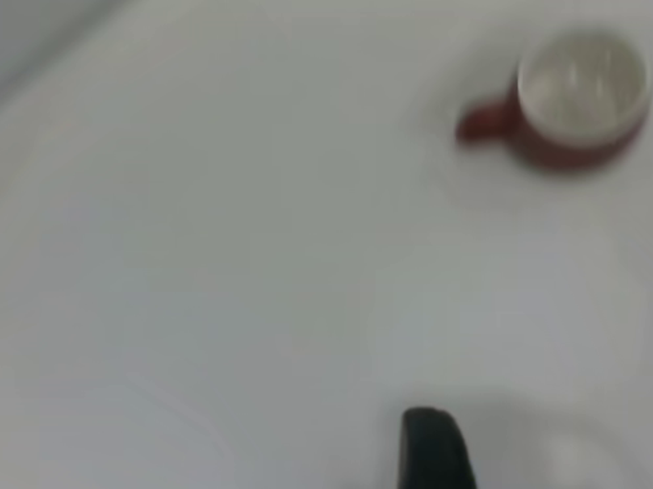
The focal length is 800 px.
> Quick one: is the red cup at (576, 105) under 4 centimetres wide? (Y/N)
N
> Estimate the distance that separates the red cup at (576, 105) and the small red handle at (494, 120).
Approximately 5.8 centimetres.
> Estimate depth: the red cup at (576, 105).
51.8 centimetres or so.
